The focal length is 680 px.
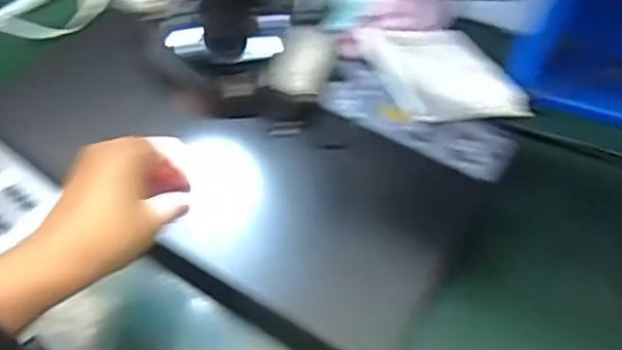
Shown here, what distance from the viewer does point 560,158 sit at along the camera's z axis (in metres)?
0.589

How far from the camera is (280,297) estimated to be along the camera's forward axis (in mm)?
497

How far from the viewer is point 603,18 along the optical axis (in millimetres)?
595

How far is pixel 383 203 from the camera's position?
0.545 m

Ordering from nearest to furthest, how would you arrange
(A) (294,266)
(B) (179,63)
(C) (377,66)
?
(B) (179,63)
(A) (294,266)
(C) (377,66)

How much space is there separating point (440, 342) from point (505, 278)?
7.4 centimetres

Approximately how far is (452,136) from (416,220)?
8.0 cm

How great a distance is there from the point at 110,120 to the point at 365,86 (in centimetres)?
21.1

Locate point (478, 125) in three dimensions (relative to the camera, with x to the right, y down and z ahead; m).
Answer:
(0.131, -0.039, 0.588)

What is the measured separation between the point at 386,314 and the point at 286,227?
10.0 cm

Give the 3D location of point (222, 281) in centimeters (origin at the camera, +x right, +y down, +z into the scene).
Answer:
(-6.3, 7.7, 48.4)

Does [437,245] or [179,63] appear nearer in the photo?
[179,63]

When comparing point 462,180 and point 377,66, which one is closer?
point 462,180

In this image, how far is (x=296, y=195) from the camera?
0.544 m

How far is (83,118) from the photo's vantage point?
0.538 meters

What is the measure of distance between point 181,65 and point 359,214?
0.656ft

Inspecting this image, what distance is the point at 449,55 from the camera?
2.164 feet

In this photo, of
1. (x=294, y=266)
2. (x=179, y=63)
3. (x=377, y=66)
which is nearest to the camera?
(x=179, y=63)

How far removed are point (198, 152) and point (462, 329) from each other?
0.236 m

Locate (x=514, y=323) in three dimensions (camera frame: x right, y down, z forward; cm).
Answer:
(14.0, 10.6, 51.1)

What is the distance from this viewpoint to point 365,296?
502mm

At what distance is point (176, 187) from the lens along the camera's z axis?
427 millimetres
